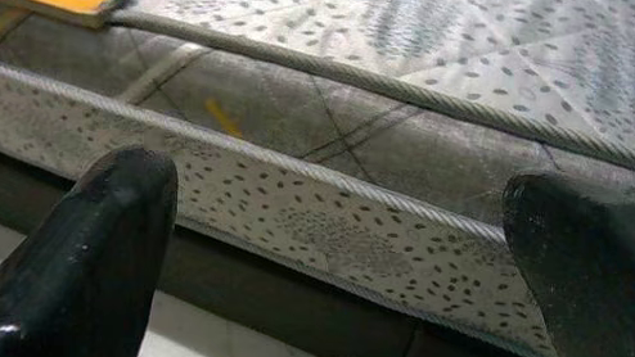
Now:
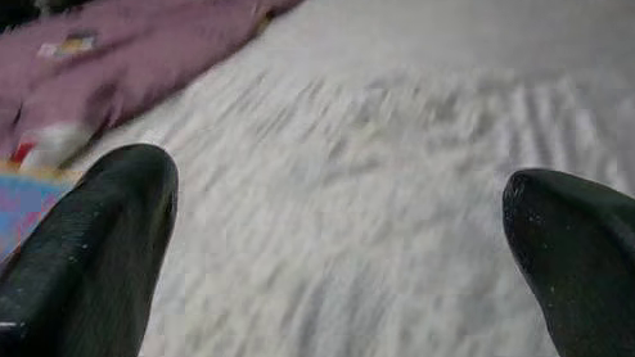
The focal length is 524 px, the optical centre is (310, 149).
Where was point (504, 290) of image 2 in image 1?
[561, 14]
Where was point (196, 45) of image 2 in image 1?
out of view
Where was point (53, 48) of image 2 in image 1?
out of view
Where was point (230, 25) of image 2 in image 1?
out of view
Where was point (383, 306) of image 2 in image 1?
[451, 14]
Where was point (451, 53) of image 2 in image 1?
out of view
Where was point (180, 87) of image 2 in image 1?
out of view
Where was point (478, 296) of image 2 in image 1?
[537, 15]
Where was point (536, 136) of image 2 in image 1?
out of view
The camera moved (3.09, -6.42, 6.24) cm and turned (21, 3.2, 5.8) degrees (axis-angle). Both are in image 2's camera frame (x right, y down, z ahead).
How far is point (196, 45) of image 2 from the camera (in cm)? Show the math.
Same point in image 1: out of view, so can't triangulate
Depth ≈ 82.5 cm
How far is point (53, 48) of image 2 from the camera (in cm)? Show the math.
Same point in image 1: out of view, so can't triangulate
Depth ≈ 85.3 cm
